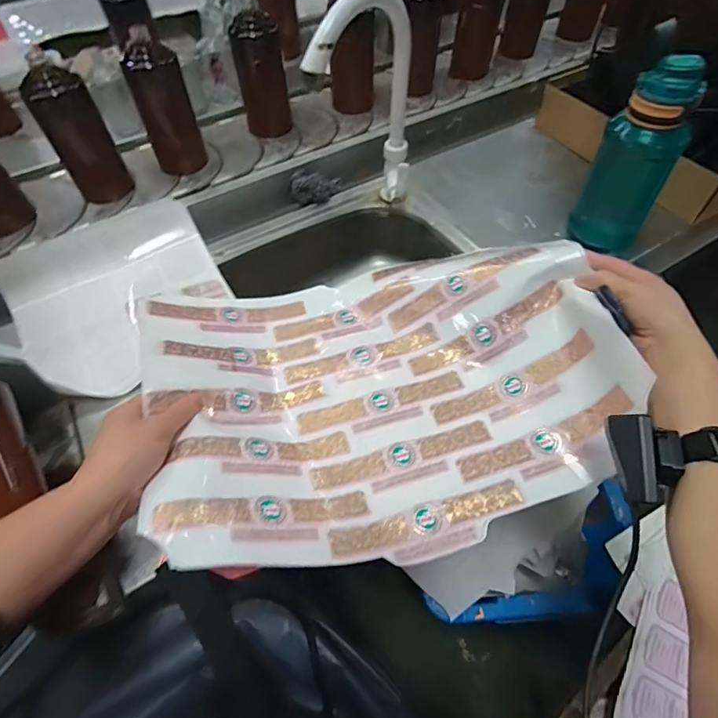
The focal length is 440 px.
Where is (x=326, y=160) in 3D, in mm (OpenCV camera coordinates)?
(-56, -340, 749)

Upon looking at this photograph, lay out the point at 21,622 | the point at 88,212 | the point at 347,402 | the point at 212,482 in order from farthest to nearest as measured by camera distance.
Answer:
1. the point at 88,212
2. the point at 347,402
3. the point at 212,482
4. the point at 21,622

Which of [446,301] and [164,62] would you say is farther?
[164,62]

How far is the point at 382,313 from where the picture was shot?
1.852ft

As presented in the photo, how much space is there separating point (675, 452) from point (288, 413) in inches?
13.85

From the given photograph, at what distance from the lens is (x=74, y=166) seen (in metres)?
0.65

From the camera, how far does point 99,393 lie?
0.51m

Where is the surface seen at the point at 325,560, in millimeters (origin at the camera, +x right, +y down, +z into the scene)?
(-28, 172, 375)

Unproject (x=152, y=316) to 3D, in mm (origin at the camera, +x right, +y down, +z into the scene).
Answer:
(-234, -48, 495)

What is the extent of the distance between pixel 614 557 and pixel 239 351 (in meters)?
0.61

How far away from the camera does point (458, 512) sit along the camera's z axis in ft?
1.38

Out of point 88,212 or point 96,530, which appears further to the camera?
point 88,212

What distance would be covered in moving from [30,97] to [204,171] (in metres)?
0.24

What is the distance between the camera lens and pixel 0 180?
2.096ft

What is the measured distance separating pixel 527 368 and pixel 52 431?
1.721 feet

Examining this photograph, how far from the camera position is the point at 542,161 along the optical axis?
0.79m

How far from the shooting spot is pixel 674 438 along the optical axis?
341mm

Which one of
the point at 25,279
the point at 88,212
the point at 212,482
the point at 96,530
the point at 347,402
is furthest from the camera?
the point at 88,212

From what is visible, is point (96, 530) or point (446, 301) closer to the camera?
point (96, 530)

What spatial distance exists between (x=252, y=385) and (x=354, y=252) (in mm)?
328

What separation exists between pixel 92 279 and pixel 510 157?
2.364ft

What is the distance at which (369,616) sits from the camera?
101.9cm

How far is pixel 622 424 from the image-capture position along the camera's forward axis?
35.8cm
